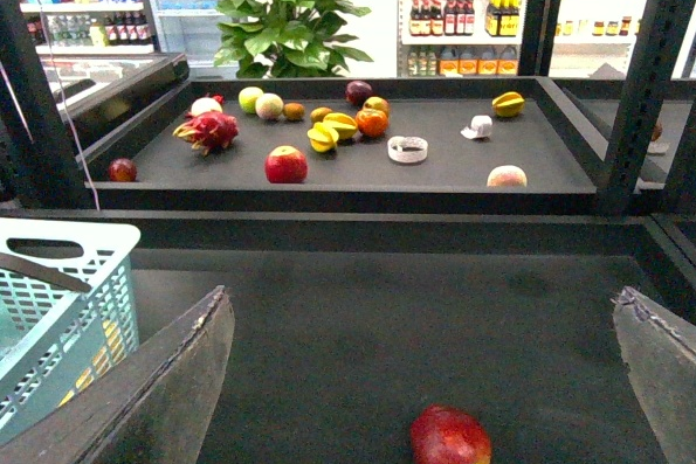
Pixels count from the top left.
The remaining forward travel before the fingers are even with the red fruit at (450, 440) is 206 mm.
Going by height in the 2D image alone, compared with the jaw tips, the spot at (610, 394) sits lower.
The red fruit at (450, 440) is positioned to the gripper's right.
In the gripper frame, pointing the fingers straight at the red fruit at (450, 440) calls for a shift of 69 mm to the right and 383 mm down.
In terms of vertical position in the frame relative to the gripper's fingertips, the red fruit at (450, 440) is further down.
